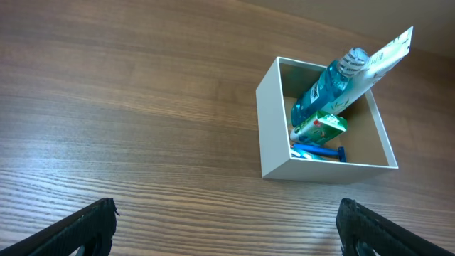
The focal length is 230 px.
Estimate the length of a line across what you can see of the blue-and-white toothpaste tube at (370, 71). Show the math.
Physical span ≈ 3.0 cm
Endpoints: (365, 66), (378, 80)
Span in the image = √((378 − 365)² + (80 − 66)²) = 19 px
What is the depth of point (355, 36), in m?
0.67
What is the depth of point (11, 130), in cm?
32.9
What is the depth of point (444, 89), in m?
0.67
